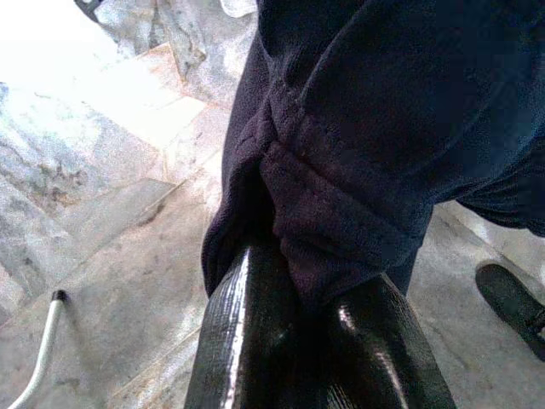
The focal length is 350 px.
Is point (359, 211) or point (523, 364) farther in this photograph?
point (523, 364)

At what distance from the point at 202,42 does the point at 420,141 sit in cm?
103.5

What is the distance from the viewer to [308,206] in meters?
0.062

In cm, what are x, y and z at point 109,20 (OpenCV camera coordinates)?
(-52.0, -57.7, 107.6)

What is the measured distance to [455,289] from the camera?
667 mm

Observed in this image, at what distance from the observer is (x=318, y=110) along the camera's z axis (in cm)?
6.3

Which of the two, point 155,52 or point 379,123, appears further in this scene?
point 155,52

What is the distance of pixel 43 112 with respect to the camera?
1.029 metres

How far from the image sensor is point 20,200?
953 mm

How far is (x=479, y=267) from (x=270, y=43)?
29.15 inches

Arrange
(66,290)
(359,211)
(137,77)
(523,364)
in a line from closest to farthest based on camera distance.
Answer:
(359,211) < (523,364) < (66,290) < (137,77)

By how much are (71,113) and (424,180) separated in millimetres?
1158

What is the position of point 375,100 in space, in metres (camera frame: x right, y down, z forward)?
(0.018, -0.018, 0.061)

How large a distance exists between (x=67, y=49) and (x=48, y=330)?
846 mm

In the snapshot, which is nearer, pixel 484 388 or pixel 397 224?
pixel 397 224

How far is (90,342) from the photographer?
2.621 feet

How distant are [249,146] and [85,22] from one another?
1.319m

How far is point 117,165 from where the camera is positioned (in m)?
0.914

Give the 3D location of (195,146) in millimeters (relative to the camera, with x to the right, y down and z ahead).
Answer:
(-203, -144, 878)

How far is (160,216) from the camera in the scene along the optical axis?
0.845 meters

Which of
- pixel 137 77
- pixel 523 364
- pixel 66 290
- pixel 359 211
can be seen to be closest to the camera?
pixel 359 211

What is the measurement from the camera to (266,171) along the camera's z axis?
0.220 ft

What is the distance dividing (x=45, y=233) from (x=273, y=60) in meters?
1.039
